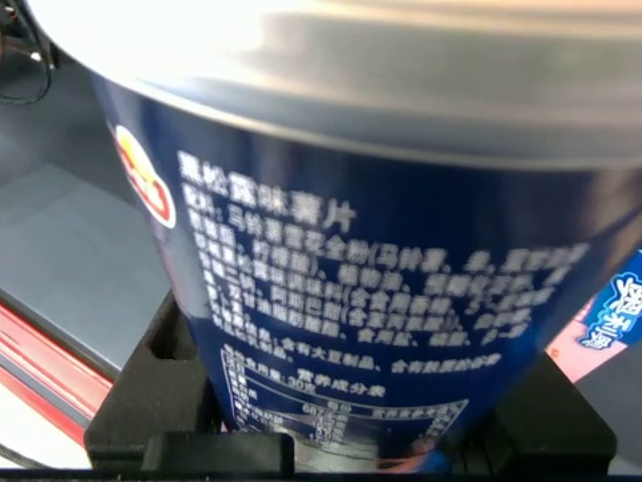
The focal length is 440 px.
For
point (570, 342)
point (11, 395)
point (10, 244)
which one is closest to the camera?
point (570, 342)

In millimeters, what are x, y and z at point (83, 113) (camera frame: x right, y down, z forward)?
(-259, -139, 461)

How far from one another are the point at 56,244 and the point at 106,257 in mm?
48

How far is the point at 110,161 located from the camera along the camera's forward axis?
1.370ft

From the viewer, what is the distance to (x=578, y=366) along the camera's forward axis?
26.2cm

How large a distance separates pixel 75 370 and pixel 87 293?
0.185ft

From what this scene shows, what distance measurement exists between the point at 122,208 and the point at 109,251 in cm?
4.8

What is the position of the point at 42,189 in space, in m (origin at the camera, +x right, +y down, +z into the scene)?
(-0.259, -0.048, 0.390)

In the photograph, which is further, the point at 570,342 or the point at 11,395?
the point at 11,395

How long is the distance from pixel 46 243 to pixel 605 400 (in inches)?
17.00

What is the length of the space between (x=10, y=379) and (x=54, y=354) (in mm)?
1245

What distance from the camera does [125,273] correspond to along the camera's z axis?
0.338m

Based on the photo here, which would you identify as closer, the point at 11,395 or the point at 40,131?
the point at 40,131

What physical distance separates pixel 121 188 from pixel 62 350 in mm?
155

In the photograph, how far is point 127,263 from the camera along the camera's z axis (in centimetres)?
34.4

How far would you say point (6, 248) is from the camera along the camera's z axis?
0.349 meters

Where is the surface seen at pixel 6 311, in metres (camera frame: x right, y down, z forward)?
(-0.246, 0.055, 0.326)

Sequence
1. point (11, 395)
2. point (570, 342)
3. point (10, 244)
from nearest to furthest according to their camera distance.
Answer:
point (570, 342), point (10, 244), point (11, 395)

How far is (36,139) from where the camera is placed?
0.432 m

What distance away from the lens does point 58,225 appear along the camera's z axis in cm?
36.6

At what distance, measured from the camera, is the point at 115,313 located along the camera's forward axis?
0.316 meters

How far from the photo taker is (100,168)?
41.1 cm
